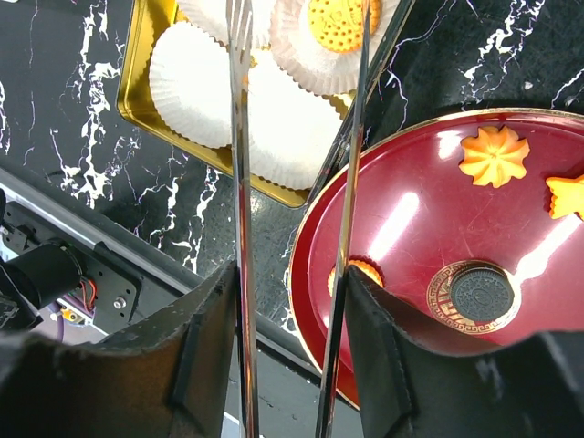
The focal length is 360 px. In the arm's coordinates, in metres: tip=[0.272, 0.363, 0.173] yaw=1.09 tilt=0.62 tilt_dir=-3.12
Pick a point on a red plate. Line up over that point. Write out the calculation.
Red plate: pixel (422, 216)
Where the gripper would land: (357, 186)
Error right in the image: about 0.053 m
Error up in the image: about -0.021 m
Image right, in the arm's axes = (cos(yaw), sin(yaw)) = (cos(1.09), sin(1.09)) = (0.462, 0.887)
Image up, in the arm's axes = (-sin(yaw), cos(yaw)) = (-0.887, 0.462)
Move = error right * image right + error up * image up = 0.053 * (0.462, 0.887) + (-0.021) * (-0.887, 0.462) = (0.043, 0.037) m
Goal = tip + move = (0.272, 0.363) + (0.043, 0.037) = (0.315, 0.400) m
Length of the move = sqrt(0.043^2 + 0.037^2) = 0.057 m
Already lined up (within 0.02 m)? 0.057 >= 0.02, so no
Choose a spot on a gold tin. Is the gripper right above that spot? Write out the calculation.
Gold tin: pixel (152, 15)
Where the gripper would land: (357, 186)
Error right in the image: about -0.149 m
Error up in the image: about 0.128 m
Image right, in the arm's axes = (cos(yaw), sin(yaw)) = (cos(1.09), sin(1.09)) = (0.462, 0.887)
Image up, in the arm's axes = (-sin(yaw), cos(yaw)) = (-0.887, 0.462)
Move = error right * image right + error up * image up = -0.149 * (0.462, 0.887) + 0.128 * (-0.887, 0.462) = (-0.182, -0.073) m
Goal = tip + move = (0.272, 0.363) + (-0.182, -0.073) = (0.090, 0.290) m
Length of the move = sqrt((-0.182)^2 + (-0.073)^2) = 0.196 m
Lined up (within 0.02 m)? 0.196 >= 0.02, so no
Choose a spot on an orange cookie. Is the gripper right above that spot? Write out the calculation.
Orange cookie: pixel (495, 154)
Where the gripper would land: (357, 186)
Error right in the image: about 0.094 m
Error up in the image: about 0.031 m
Image right, in the arm's axes = (cos(yaw), sin(yaw)) = (cos(1.09), sin(1.09)) = (0.462, 0.887)
Image up, in the arm's axes = (-sin(yaw), cos(yaw)) = (-0.887, 0.462)
Move = error right * image right + error up * image up = 0.094 * (0.462, 0.887) + 0.031 * (-0.887, 0.462) = (0.016, 0.098) m
Goal = tip + move = (0.272, 0.363) + (0.016, 0.098) = (0.288, 0.461) m
Length of the move = sqrt(0.016^2 + 0.098^2) = 0.099 m
Lined up (within 0.02 m)? 0.099 >= 0.02, so no
